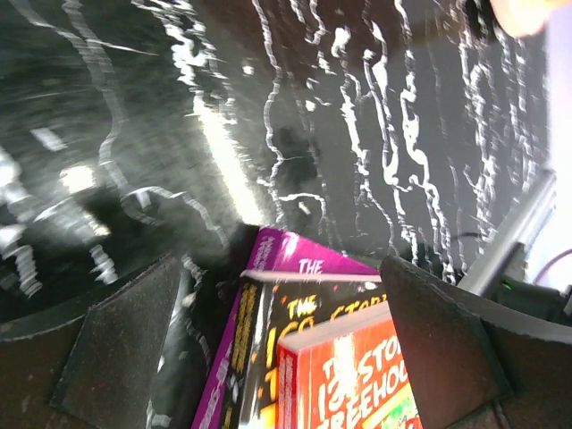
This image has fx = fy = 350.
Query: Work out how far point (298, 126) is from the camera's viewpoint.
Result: Point (298, 126) is at a depth of 21.5 centimetres.
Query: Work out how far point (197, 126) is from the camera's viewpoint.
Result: Point (197, 126) is at a depth of 17.2 centimetres.
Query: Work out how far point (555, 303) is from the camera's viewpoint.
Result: Point (555, 303) is at a depth of 40.8 centimetres.
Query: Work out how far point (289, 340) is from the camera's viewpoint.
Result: Point (289, 340) is at a depth of 16.4 centimetres.
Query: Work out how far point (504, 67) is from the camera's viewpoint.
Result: Point (504, 67) is at a depth of 41.7 centimetres.
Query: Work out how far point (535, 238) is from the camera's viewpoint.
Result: Point (535, 238) is at a depth of 56.7 centimetres.
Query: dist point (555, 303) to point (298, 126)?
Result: From point (555, 303) to point (298, 126) it is 39.8 centimetres.
